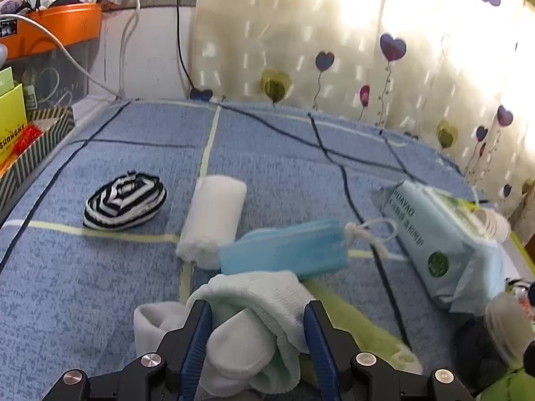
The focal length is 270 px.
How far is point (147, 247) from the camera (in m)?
0.20
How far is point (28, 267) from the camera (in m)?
0.15
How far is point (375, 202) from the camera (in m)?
0.31
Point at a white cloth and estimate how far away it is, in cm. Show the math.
Position in the image: (211, 223)
Edges: (187, 214), (237, 229)
Apparent span = √((237 − 187)² + (229 − 214)²) = 52 px
Real span ≈ 4.1 cm
Distance = focal length × real span ÷ apparent span = 270 × 4.1 ÷ 52 = 21.3 cm
